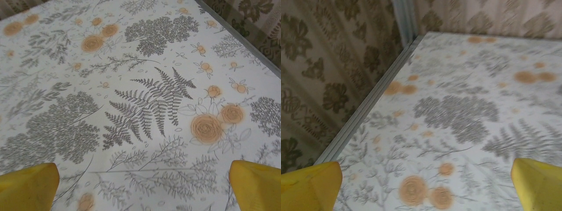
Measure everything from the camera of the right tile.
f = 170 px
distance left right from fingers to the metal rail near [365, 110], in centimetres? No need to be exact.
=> 13 centimetres to the left, roughly.
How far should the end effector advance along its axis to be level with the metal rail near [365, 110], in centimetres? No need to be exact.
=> 25 centimetres along the approach axis.
